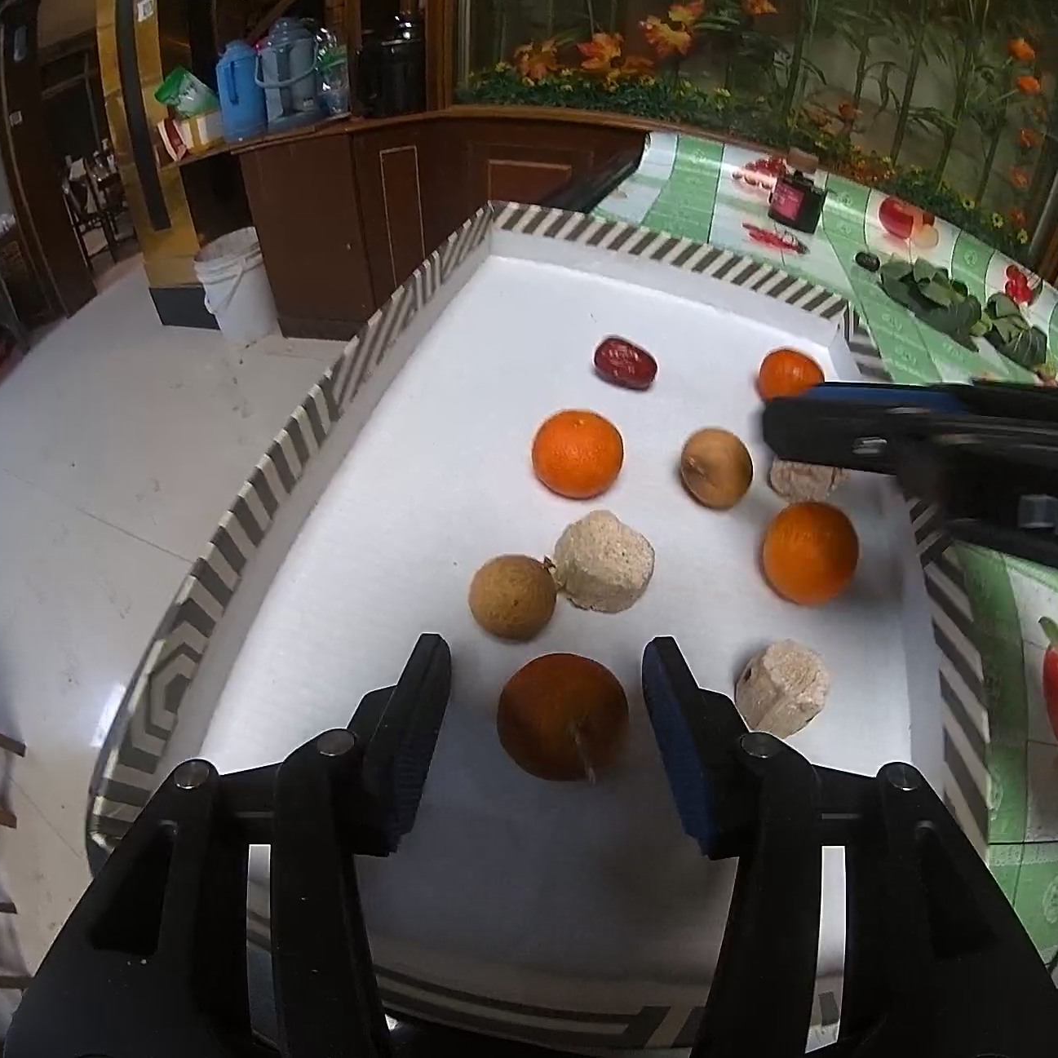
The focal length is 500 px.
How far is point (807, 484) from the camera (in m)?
0.177
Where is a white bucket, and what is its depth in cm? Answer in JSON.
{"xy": [231, 267], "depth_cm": 129.3}
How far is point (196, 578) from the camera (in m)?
0.103
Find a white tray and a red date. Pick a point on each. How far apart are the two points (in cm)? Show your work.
White tray: pixel (548, 912), depth ≈ 10.0 cm
Red date: pixel (621, 364), depth ≈ 20.4 cm
Offset across the image ≈ 17.0 cm
Depth offset = 20.4 − 10.0 = 10.4 cm
Straight-line distance = √(offset across the image² + depth offset²) = √(17.0² + 10.4²) = 19.9 cm
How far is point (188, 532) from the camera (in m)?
1.081
